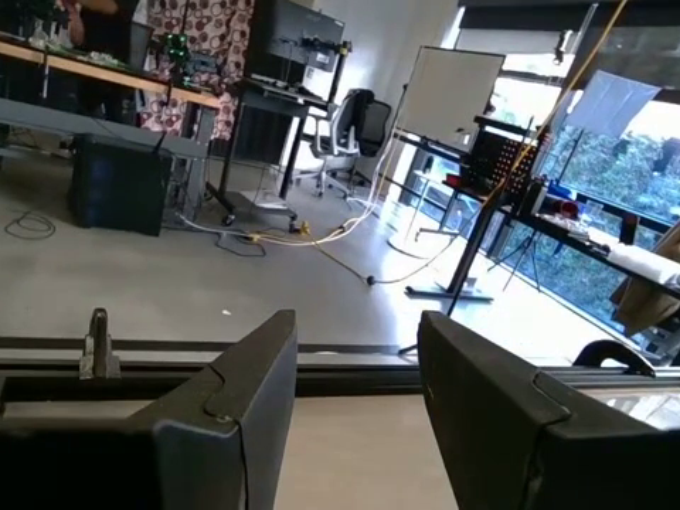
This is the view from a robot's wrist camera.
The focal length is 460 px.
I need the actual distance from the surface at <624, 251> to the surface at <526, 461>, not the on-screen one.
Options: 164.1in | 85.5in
85.5in
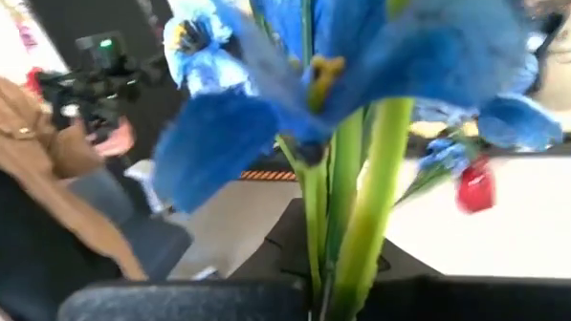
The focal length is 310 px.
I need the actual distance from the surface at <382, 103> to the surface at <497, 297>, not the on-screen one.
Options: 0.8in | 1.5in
1.5in
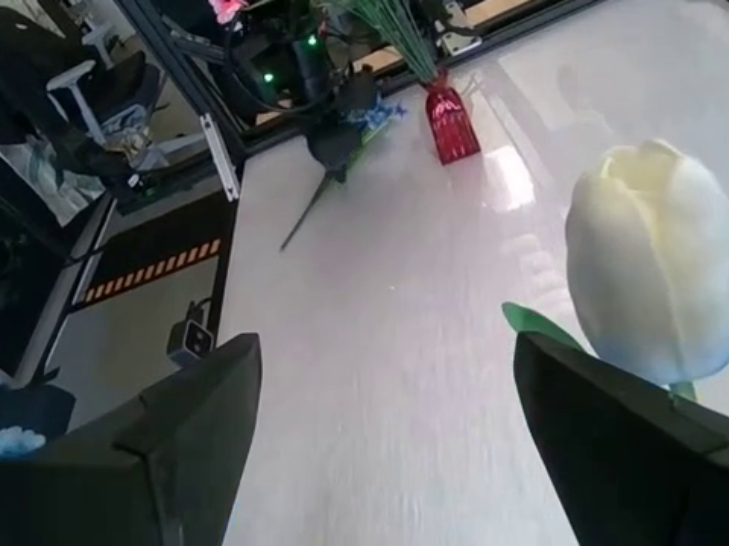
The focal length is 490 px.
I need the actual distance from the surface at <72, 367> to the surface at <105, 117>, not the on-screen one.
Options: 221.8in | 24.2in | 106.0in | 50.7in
50.7in
